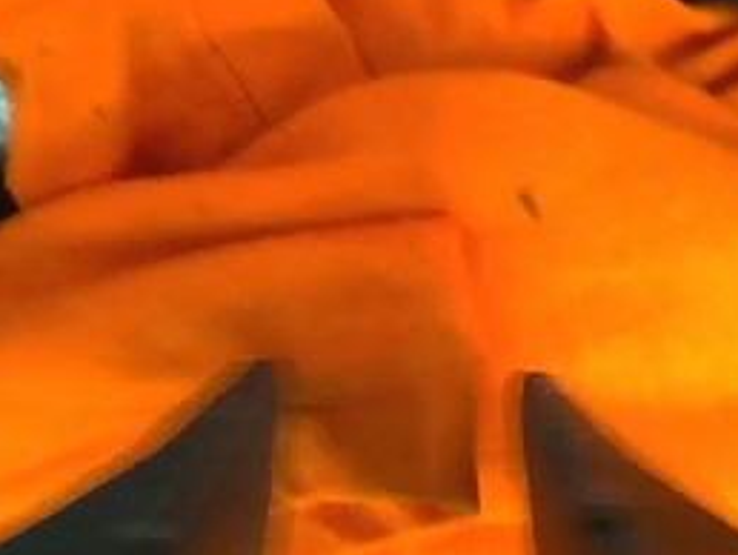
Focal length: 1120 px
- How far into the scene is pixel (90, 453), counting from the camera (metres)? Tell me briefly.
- It's 0.152 m away.
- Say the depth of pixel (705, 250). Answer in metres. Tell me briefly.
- Approximately 0.143 m.
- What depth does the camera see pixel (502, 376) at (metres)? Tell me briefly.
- Roughly 0.152 m from the viewpoint.
